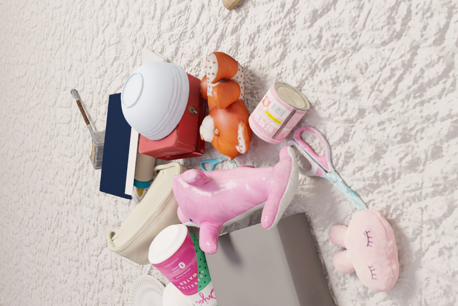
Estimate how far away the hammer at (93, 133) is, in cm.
115.7
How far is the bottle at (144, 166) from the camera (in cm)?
93.0
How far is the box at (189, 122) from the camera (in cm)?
78.3
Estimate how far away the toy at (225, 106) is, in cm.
67.5
